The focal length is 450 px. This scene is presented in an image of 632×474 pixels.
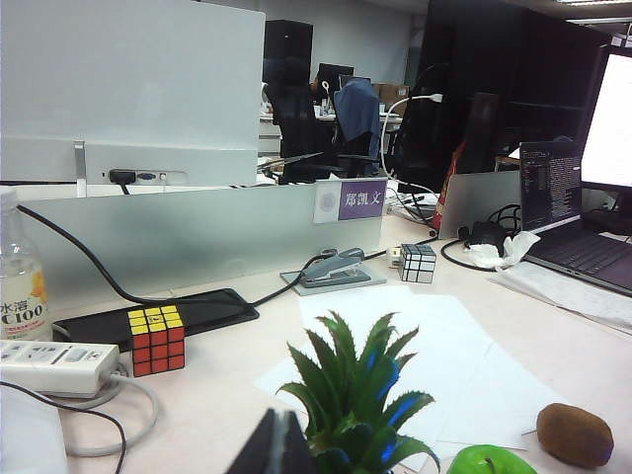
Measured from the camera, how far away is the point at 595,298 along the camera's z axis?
84.3cm

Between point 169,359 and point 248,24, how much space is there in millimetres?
599

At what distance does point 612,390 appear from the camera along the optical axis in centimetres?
58.1

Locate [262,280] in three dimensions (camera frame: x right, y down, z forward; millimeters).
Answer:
(-112, 77, 803)

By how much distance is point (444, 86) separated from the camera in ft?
3.873

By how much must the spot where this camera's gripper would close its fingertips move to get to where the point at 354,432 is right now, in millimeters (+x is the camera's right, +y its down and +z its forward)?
(24, 61, 135)

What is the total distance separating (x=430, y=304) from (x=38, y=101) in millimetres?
727

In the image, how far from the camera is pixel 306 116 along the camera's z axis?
260.8 cm

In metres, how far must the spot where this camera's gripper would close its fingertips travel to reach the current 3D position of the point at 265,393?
0.450

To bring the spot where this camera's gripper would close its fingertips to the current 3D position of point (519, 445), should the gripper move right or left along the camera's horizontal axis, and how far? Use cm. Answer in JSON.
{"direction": "right", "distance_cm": 21.4}

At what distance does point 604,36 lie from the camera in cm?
139.7

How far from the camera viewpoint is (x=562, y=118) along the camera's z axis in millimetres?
1470

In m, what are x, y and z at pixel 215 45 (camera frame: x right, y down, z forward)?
(-0.193, -0.342, 0.800)

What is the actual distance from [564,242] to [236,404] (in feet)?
3.129

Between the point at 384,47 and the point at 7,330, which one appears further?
the point at 384,47

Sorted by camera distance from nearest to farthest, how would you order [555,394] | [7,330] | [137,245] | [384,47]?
[7,330], [555,394], [137,245], [384,47]

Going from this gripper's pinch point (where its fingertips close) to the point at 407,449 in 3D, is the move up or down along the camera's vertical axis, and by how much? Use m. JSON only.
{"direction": "down", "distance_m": 0.081}

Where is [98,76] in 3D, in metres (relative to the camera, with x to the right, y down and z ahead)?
(-0.374, -0.267, 0.745)

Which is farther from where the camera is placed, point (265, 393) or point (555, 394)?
point (555, 394)

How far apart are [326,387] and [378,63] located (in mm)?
6434

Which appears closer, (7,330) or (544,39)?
(7,330)

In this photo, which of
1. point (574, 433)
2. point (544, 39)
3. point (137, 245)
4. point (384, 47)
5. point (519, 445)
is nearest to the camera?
point (574, 433)

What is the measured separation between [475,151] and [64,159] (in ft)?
3.249

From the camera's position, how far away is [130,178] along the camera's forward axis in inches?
31.45

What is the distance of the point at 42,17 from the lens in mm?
692

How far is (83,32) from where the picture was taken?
717 mm

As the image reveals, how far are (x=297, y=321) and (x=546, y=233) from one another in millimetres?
733
